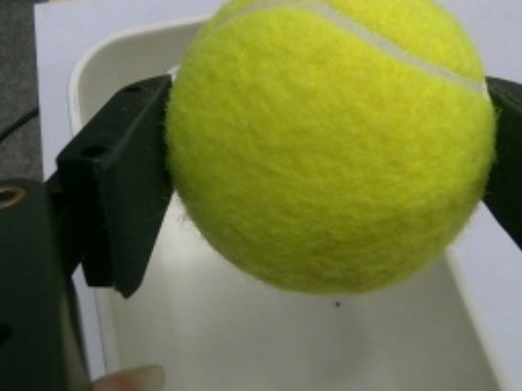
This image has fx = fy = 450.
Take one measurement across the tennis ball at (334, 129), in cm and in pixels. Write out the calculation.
Physical size ~ 6.8 cm
Opposite edges: (166, 129), (494, 129)
Size in pixels = 494 - 166 = 328 px
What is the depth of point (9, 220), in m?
0.068
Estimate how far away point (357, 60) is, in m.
0.077
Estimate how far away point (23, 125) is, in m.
0.978
